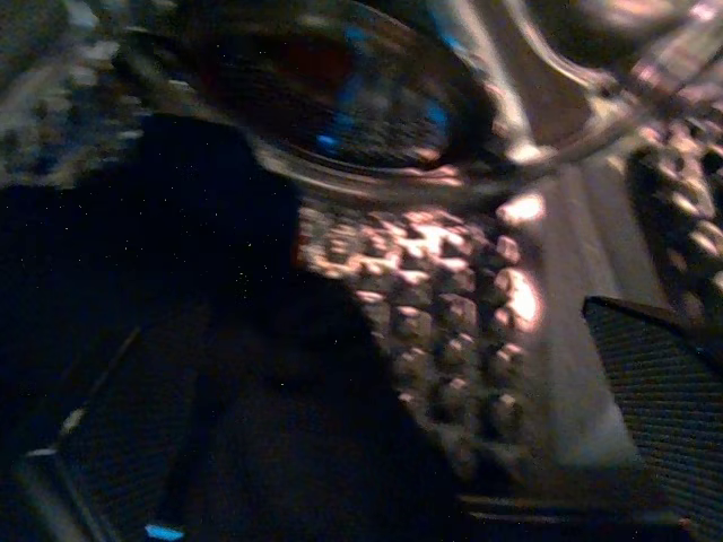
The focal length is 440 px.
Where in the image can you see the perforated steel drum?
[441,294]

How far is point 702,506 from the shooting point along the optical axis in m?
0.067

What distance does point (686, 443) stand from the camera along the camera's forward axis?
0.067 meters
